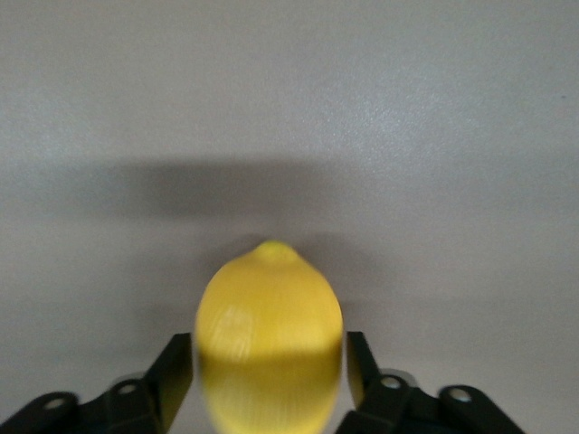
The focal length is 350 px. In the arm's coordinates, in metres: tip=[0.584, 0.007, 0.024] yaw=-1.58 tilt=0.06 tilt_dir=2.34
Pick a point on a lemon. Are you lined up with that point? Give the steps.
Lemon: at (268, 323)
Where the gripper would land: (268, 345)
Error right in the picture: about 0.003 m
Error up in the picture: about 0.022 m
Picture right, in the arm's axes = (cos(yaw), sin(yaw)) = (cos(-1.58), sin(-1.58)) = (-0.009, -1.000)
Picture up, in the arm's axes = (-sin(yaw), cos(yaw)) = (1.000, -0.009)
Move = error right * picture right + error up * picture up = 0.003 * (-0.009, -1.000) + 0.022 * (1.000, -0.009) = (0.022, -0.003) m
New position = tip + move = (0.584, 0.007) + (0.022, -0.003) = (0.606, 0.004) m
Length of the move = sqrt(0.022^2 + (-0.003)^2) = 0.022 m
Lined up (within 0.02 m)? 0.022 >= 0.02, so no
